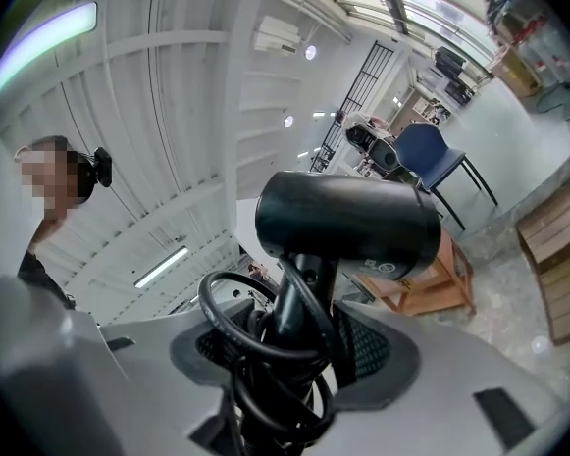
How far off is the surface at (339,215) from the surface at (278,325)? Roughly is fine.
roughly 9 cm
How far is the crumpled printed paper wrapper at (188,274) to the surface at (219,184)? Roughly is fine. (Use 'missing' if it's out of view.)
missing
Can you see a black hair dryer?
yes
